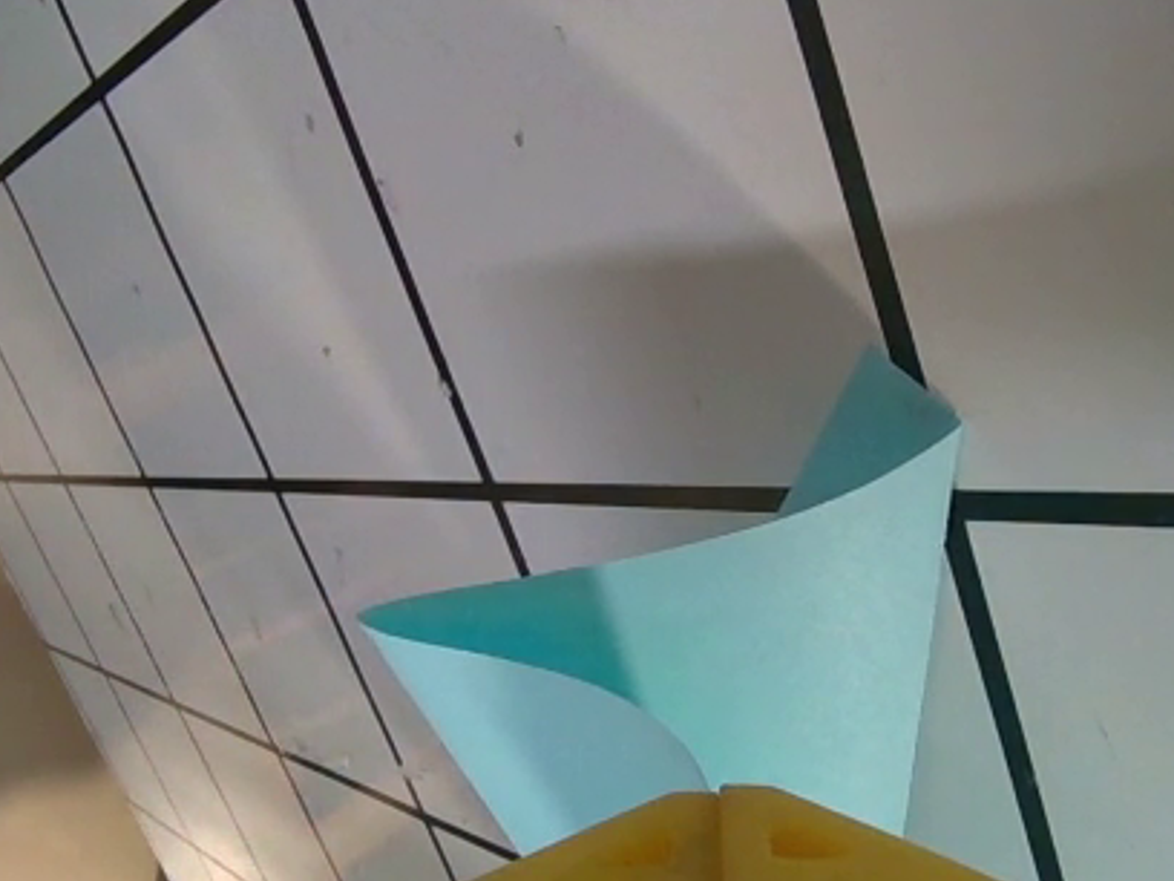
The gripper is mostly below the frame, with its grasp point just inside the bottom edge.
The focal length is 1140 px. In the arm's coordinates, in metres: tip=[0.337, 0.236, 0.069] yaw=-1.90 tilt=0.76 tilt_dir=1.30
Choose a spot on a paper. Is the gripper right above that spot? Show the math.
Paper: at (755, 657)
Where the gripper would land: (1055, 554)
Error right in the image ≈ -0.019 m
Error up in the image ≈ -0.006 m
Image right, in the arm's axes = (cos(yaw), sin(yaw)) = (cos(-1.90), sin(-1.90)) = (-0.323, -0.946)
Image up, in the arm's axes = (-sin(yaw), cos(yaw)) = (0.946, -0.323)
Move = error right * image right + error up * image up = -0.019 * (-0.323, -0.946) + (-0.006) * (0.946, -0.323) = (0.000, 0.020) m
Goal = tip + move = (0.337, 0.236) + (0.000, 0.020) = (0.337, 0.256) m
Distance to move = sqrt(0.000^2 + 0.020^2) = 0.02000 m
Lined up (within 0.02 m)? 0.02000 >= 0.02, so no
